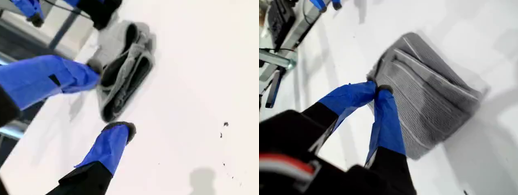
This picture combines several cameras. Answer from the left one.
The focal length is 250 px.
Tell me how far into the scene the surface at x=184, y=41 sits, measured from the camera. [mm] 258
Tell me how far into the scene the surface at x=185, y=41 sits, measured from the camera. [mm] 257
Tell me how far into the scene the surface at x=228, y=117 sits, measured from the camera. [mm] 164
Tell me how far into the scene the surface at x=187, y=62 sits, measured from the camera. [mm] 235
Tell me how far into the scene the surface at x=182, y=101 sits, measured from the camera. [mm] 217
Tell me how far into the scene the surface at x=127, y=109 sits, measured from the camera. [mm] 294
